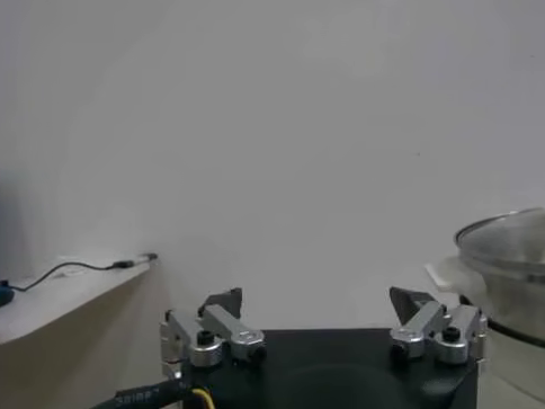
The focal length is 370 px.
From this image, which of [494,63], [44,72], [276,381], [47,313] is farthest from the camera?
[44,72]

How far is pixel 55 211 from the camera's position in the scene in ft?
2.556

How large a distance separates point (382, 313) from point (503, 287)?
434mm

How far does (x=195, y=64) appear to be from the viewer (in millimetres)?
723

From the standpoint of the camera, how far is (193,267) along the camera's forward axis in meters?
0.754

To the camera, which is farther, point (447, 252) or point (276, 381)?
point (447, 252)

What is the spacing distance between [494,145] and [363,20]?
1.107 ft

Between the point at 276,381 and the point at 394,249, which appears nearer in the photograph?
the point at 276,381

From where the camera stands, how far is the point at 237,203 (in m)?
0.733

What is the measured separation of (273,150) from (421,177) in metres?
0.287

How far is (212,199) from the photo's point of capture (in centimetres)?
73.9

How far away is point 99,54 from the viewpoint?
0.744 metres

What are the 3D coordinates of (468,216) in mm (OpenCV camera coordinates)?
(373, 23, 682)

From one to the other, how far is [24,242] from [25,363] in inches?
10.13

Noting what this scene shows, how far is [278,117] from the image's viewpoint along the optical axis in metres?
0.712

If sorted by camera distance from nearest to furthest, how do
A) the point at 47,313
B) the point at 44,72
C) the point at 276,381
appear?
the point at 276,381
the point at 47,313
the point at 44,72

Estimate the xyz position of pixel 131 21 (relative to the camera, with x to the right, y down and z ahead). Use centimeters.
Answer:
(-27.1, -35.0, 73.2)

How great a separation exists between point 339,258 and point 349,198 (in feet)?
0.387

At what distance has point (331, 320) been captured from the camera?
0.730 metres

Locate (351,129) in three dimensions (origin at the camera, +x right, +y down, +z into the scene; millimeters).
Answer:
(151, -142, 697)

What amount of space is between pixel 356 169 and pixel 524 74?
0.349 metres

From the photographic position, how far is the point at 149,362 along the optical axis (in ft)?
2.556

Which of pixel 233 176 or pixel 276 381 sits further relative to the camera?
pixel 233 176
